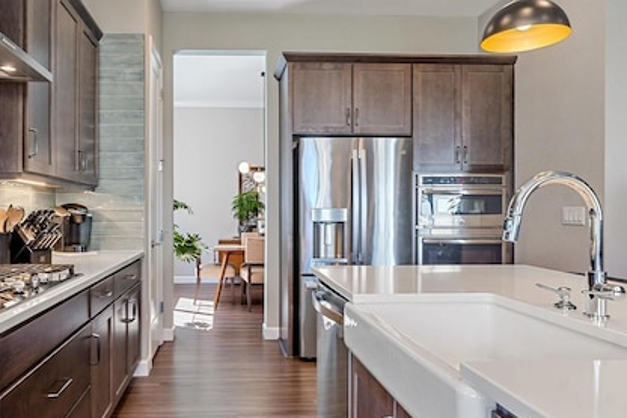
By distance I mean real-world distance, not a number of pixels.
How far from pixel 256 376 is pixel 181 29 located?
3.06m

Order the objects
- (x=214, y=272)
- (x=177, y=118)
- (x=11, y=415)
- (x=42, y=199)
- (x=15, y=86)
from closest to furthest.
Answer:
1. (x=11, y=415)
2. (x=15, y=86)
3. (x=42, y=199)
4. (x=214, y=272)
5. (x=177, y=118)

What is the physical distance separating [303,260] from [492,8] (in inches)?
109

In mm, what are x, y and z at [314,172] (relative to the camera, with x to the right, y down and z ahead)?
(-5, -283, 4240)

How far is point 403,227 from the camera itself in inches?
171

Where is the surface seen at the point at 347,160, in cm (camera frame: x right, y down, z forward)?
(26, -38, 428)

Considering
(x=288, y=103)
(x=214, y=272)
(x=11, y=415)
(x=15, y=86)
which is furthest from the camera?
(x=214, y=272)

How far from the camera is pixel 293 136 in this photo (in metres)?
4.32

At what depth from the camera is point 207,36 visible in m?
4.73

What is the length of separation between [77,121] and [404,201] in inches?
99.5

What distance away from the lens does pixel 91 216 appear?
3.50 metres

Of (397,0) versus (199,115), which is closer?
(397,0)

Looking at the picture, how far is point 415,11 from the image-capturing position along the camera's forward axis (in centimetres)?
493

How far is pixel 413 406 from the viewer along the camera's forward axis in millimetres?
1116

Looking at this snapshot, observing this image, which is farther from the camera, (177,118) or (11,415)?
(177,118)

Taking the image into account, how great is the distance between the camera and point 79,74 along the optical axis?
3.18 metres

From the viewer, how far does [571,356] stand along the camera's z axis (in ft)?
4.47

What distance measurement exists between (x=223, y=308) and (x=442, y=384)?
5.47 meters

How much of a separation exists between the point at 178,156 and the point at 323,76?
191 inches

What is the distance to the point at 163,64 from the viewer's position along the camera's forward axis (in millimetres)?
4612

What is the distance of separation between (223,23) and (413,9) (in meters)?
1.69

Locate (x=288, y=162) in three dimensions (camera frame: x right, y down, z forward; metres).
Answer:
(-0.21, -0.38, 4.32)

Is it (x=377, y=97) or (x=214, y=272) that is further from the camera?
(x=214, y=272)
